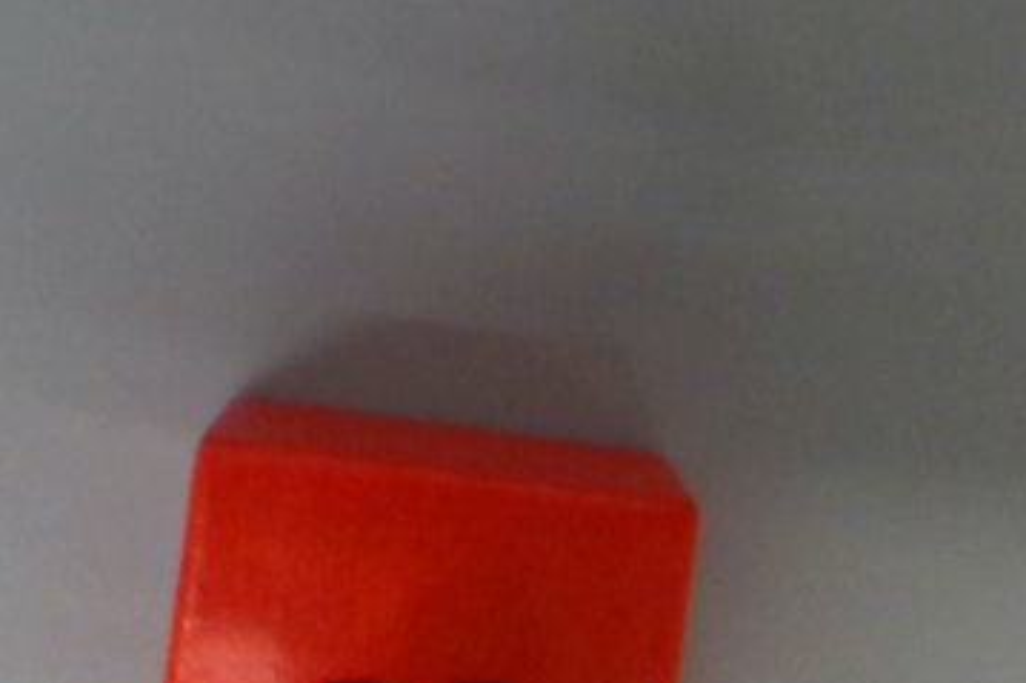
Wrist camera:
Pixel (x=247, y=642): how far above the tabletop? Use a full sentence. Measured up from the tabletop, pixel (x=247, y=642) is at 0.8 in.
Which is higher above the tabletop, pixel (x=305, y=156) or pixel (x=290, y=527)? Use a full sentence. Of pixel (x=305, y=156) and pixel (x=290, y=527), pixel (x=290, y=527) is higher.
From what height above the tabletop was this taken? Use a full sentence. The camera is 6.7 in above the tabletop.
